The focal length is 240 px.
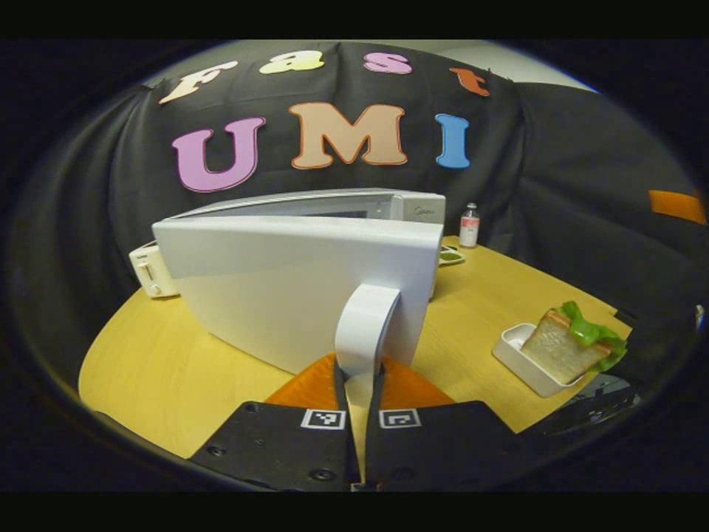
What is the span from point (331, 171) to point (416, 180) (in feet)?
0.89

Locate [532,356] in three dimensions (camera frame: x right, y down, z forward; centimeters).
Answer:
(20.7, 12.0, 19.8)

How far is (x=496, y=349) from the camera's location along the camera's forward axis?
0.26m

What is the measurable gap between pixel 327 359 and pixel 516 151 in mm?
926

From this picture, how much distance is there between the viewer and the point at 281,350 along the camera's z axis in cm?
21.4

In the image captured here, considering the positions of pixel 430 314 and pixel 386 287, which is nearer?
pixel 386 287

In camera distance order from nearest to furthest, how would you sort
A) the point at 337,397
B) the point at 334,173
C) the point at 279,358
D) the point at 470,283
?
1. the point at 337,397
2. the point at 279,358
3. the point at 470,283
4. the point at 334,173

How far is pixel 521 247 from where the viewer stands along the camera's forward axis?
2.462ft

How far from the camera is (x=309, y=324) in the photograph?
16.6 cm

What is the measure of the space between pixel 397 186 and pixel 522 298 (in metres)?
0.50

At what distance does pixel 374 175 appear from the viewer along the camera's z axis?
0.65 metres

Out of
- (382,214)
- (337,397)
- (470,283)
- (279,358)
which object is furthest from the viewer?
(470,283)

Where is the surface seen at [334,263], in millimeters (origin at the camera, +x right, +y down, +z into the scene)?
(-11, -2, 127)

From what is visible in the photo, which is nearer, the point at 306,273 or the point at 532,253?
the point at 306,273

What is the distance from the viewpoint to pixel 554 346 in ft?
0.57

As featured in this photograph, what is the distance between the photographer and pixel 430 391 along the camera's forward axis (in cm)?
9.2

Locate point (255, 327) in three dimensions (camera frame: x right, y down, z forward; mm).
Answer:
(-97, 68, 209)

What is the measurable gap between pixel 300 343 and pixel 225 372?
179mm

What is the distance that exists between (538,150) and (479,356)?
0.86m

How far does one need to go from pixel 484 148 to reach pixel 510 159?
0.381 feet

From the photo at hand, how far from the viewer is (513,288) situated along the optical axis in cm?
43.3

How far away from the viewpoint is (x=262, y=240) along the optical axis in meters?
0.14

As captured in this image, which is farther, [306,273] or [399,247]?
[306,273]
